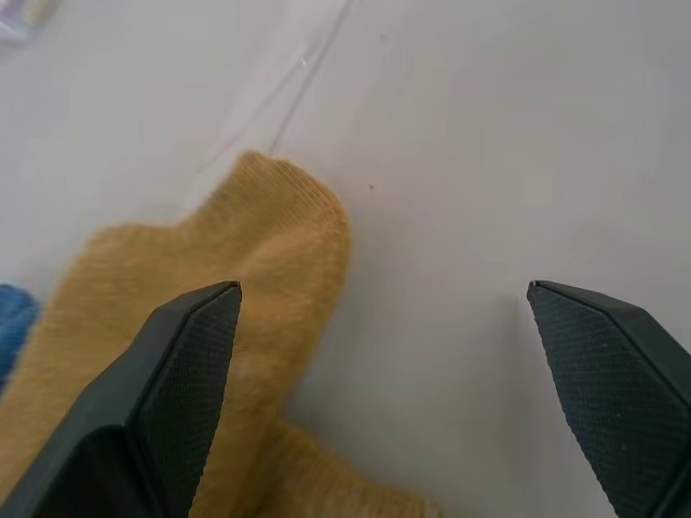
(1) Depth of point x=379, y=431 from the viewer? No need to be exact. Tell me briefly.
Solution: From where the picture was taken, point x=379, y=431 is about 11cm away.
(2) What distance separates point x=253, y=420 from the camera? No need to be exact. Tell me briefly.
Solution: The distance from the camera to point x=253, y=420 is 9cm.
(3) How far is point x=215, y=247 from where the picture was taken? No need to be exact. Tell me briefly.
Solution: The camera is separated from point x=215, y=247 by 13cm.
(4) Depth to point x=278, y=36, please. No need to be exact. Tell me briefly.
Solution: In camera coordinates, point x=278, y=36 has a depth of 19cm.
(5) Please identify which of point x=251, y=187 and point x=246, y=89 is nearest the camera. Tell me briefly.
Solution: Point x=251, y=187 and point x=246, y=89 differ in depth, and the closer of them is point x=251, y=187.
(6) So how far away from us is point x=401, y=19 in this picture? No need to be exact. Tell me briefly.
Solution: Seen from the camera, point x=401, y=19 lies at a depth of 17cm.
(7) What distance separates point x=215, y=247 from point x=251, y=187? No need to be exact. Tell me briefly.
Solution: A straight line from point x=215, y=247 to point x=251, y=187 would be 2cm long.
